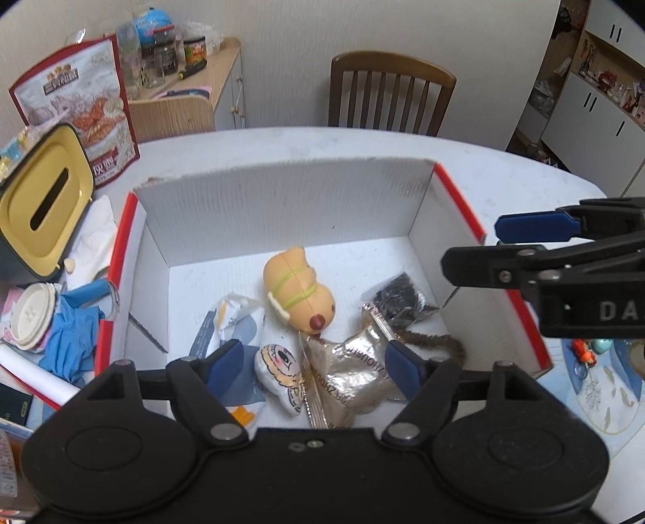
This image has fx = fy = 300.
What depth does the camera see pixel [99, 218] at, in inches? 12.6 inches
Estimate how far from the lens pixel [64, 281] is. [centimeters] 24.5 centimeters
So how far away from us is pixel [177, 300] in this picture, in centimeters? 27.3 centimeters
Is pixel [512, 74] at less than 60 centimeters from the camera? No
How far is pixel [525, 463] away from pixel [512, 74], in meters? 1.472 meters
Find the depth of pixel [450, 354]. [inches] 9.9 inches
